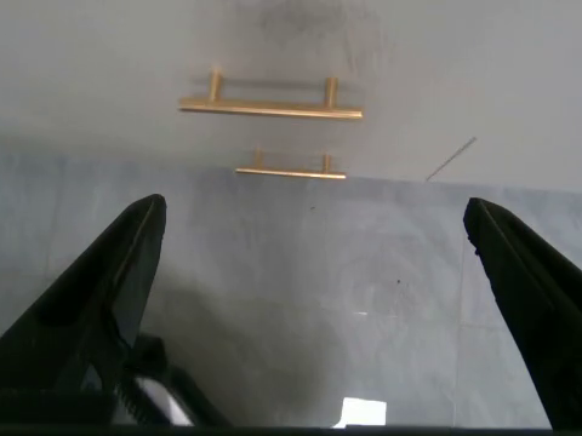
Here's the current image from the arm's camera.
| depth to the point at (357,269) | 29 in. |
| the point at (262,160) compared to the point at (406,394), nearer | The point at (262,160). |
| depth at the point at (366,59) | 12 in. |
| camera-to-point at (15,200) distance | 30 in. |
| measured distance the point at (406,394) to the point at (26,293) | 29 in. |
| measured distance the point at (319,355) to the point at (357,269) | 7 in. |
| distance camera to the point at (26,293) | 29 in. |
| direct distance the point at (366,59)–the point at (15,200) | 30 in. |
